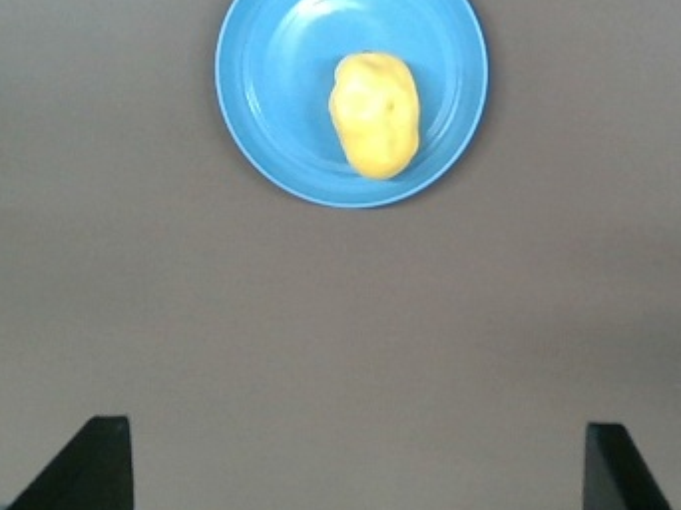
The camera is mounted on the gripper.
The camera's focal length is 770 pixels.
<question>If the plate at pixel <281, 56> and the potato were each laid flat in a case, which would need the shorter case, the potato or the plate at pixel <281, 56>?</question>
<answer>The potato.</answer>
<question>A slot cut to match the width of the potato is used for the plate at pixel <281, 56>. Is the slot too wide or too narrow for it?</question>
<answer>Too narrow.</answer>
